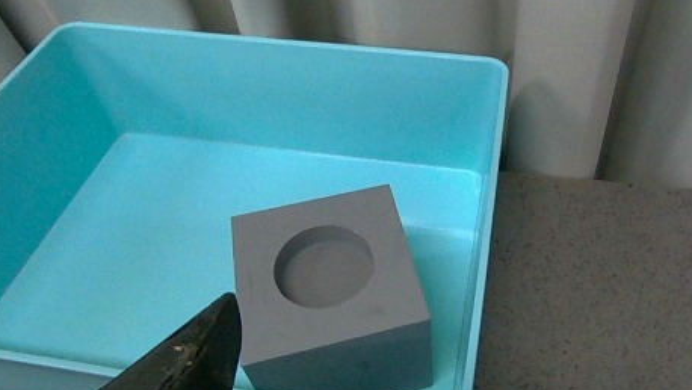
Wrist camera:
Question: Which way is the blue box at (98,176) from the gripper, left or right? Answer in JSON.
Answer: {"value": "left"}

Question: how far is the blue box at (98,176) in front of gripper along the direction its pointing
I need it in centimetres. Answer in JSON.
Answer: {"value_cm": 32.3}

